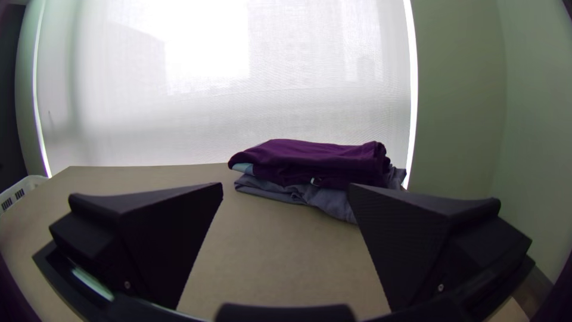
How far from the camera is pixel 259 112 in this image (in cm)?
58.7

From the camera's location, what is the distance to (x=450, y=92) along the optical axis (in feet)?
1.496

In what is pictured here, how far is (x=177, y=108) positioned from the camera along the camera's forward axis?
55.9 centimetres

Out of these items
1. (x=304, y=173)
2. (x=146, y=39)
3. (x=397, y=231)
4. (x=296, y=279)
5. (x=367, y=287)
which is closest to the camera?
(x=397, y=231)

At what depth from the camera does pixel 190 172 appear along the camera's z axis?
50.1cm

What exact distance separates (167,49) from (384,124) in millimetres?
745

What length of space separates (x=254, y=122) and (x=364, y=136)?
13.96 inches

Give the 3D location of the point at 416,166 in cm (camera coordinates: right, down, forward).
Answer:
(48.6, 10.9, 64.9)

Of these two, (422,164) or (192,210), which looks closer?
(192,210)

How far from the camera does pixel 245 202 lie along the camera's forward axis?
36.0cm

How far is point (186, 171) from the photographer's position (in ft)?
1.666

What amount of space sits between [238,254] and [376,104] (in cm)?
58.6

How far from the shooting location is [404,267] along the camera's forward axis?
2.08 inches

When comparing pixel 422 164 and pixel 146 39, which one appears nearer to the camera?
pixel 146 39

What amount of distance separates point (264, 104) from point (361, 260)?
1.558ft

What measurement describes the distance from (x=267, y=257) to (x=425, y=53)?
0.731m

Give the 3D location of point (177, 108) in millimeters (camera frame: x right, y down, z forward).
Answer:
(-333, -87, 558)

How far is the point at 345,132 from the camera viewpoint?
627 mm

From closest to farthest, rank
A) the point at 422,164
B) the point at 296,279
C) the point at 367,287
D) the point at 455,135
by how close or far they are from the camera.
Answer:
the point at 367,287, the point at 296,279, the point at 455,135, the point at 422,164

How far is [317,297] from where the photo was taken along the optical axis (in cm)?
16.3

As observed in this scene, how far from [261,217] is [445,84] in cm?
62.0

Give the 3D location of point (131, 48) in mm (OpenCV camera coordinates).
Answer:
(-516, -295, 491)

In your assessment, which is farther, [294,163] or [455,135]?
[455,135]
